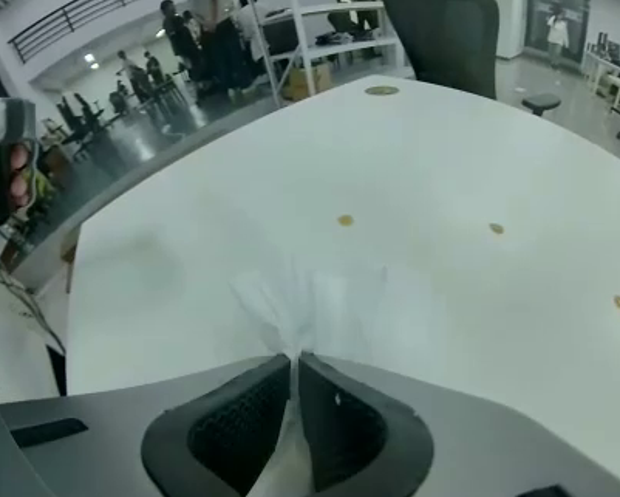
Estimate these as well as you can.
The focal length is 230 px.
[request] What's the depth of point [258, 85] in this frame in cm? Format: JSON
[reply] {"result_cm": 252.9}
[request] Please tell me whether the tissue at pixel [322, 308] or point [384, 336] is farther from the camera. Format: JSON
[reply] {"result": "tissue at pixel [322, 308]"}
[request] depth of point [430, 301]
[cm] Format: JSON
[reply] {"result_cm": 11.9}
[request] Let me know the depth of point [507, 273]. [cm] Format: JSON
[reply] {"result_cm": 11.8}
